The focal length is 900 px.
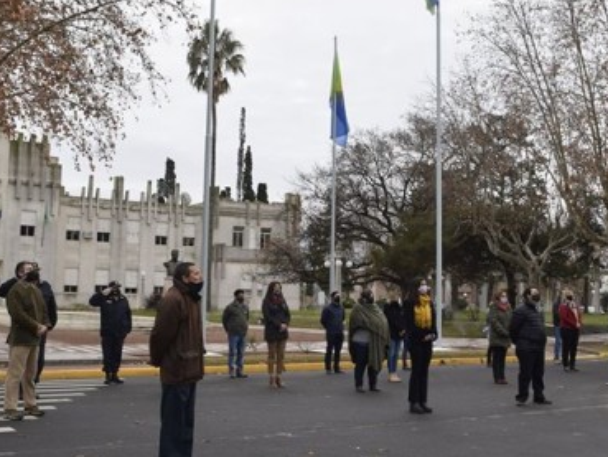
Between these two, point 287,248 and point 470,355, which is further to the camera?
point 287,248

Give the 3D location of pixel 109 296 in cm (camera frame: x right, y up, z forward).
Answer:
(-362, -126, 1708)

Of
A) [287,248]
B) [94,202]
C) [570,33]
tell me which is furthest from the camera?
[94,202]

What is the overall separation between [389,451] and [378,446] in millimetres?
327

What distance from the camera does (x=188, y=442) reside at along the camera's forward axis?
26.5 ft

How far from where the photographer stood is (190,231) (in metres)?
74.2

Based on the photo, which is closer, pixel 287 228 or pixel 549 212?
pixel 549 212

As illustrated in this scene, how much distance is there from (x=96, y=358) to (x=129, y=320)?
495 centimetres

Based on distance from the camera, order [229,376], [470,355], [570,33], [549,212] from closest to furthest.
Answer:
[229,376] < [470,355] < [570,33] < [549,212]

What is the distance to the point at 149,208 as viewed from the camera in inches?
2852

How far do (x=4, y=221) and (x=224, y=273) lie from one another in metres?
17.5

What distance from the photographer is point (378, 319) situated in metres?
15.7

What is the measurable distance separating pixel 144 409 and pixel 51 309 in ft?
9.67

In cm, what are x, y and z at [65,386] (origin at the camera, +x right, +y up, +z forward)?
(-426, -282, 1641)

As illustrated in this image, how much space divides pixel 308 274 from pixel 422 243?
9534 mm

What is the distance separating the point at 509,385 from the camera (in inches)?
682

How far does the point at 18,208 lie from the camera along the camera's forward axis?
67376 mm

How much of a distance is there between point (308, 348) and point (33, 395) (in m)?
14.8

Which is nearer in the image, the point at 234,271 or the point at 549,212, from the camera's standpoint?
the point at 549,212

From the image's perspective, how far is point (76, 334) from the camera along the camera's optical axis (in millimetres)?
33750

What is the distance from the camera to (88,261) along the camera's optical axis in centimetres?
7031

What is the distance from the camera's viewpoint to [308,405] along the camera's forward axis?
1379 cm

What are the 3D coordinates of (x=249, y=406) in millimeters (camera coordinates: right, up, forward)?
(-800, -2641, 13512)
